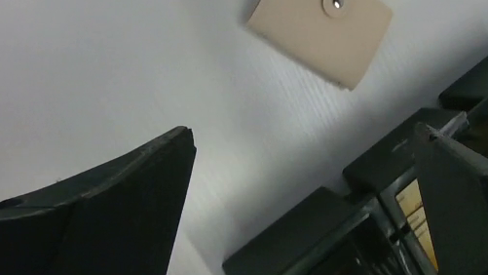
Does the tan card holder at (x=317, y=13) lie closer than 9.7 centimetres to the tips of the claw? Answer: no
